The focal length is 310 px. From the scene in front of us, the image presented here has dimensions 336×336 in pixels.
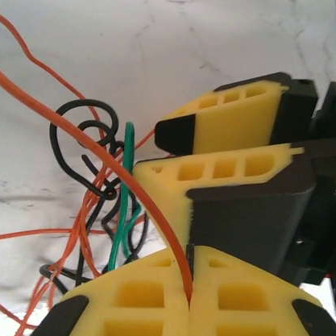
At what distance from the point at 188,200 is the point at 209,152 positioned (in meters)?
0.064

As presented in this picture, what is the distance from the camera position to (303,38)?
0.239 metres

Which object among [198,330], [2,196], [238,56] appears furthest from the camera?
[238,56]

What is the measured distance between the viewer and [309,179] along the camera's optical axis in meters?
0.090

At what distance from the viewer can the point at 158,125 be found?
15.5 cm

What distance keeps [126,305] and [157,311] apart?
0.016 metres

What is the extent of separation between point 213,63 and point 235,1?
1.83 inches

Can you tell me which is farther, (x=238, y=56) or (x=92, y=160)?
(x=238, y=56)

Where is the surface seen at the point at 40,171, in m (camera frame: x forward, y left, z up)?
(0.154, 0.061, -0.002)

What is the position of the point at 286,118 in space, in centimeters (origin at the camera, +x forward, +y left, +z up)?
(13.8, -5.4, 2.2)

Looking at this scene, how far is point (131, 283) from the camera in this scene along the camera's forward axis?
0.073 meters

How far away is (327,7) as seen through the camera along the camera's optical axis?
9.89 inches

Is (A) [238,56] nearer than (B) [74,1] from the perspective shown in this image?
No

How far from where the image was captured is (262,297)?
6.8cm

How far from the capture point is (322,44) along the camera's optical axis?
0.823ft

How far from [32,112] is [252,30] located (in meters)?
0.154

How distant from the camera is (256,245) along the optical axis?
4.01 inches

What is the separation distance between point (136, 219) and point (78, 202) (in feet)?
0.106

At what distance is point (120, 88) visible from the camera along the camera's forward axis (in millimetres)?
170

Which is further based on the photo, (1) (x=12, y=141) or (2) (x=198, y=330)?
(1) (x=12, y=141)

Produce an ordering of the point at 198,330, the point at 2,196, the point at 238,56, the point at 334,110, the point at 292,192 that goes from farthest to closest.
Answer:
the point at 238,56 → the point at 2,196 → the point at 334,110 → the point at 292,192 → the point at 198,330

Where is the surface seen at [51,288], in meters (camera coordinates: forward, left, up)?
(0.159, 0.058, -0.060)
